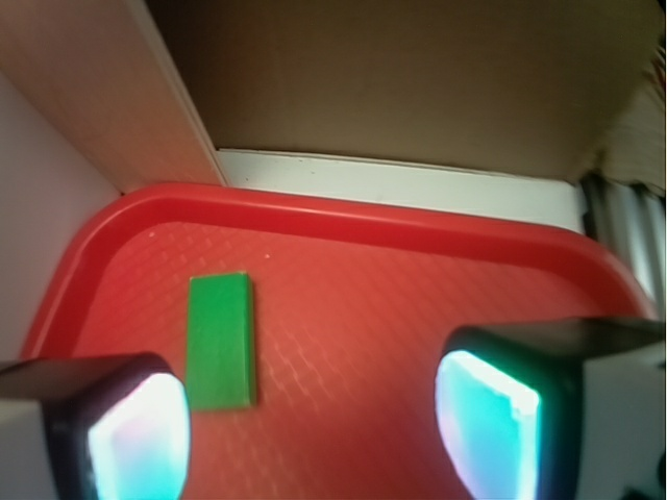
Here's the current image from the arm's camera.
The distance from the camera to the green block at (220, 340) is 16 centimetres.
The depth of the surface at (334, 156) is 21 centimetres.
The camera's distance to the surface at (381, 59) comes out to 16 centimetres.
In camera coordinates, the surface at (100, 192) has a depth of 19 centimetres.
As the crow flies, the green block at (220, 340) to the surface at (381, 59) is 15 centimetres.
